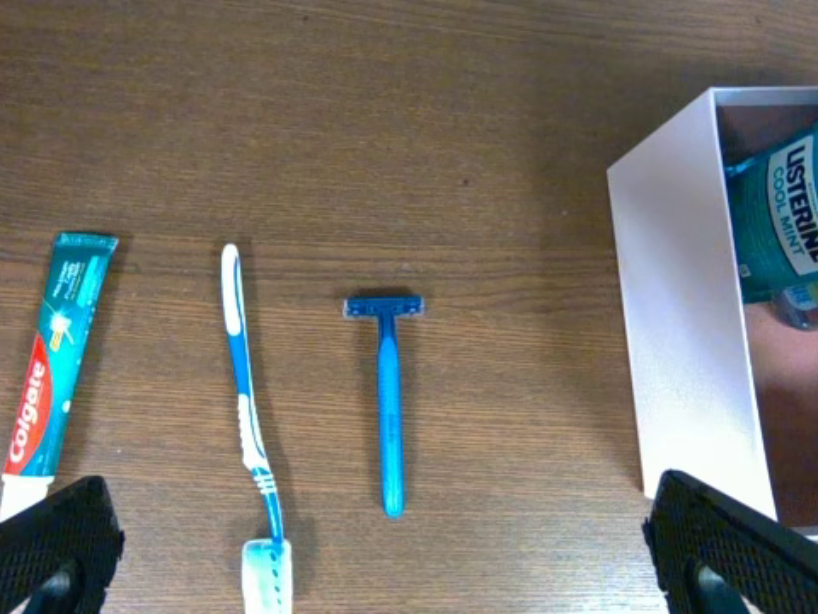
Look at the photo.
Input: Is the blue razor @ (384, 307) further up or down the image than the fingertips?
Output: Up
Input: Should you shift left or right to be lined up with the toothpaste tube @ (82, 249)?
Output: Left
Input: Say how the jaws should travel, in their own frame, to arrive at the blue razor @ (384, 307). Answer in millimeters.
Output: 2 mm left, 58 mm down, 195 mm forward
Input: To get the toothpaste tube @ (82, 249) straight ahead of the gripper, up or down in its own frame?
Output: Down
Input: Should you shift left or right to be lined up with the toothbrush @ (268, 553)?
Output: Left
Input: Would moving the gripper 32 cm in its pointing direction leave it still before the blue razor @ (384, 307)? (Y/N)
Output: N
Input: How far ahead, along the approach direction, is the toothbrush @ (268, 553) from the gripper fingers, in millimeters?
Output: ~120 mm
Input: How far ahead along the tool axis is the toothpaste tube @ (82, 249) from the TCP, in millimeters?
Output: ~199 mm
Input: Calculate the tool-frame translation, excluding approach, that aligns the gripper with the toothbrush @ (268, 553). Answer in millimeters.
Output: 58 mm left, 156 mm down
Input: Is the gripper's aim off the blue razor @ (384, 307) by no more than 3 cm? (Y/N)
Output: N
